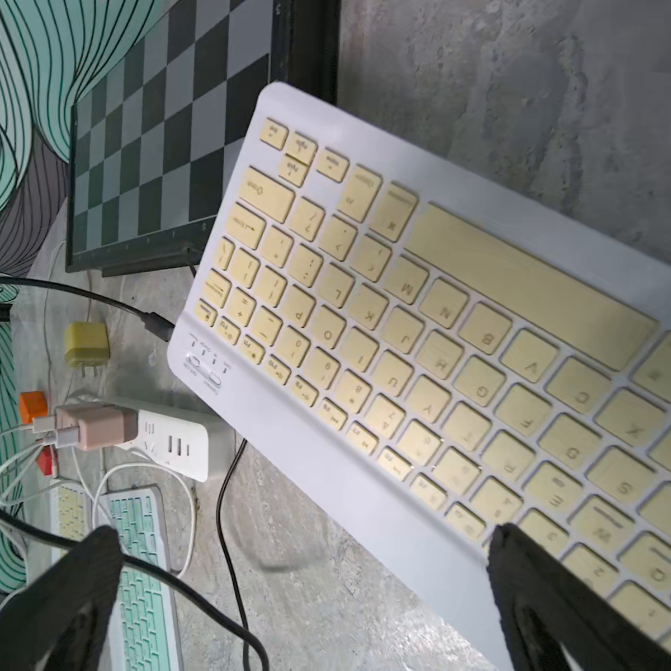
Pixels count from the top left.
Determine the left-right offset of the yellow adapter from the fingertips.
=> 10 inches to the left
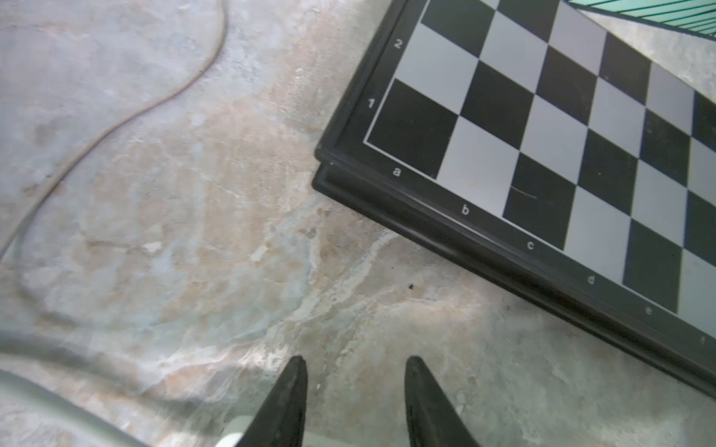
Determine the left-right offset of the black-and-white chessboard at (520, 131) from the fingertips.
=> 4 inches to the right
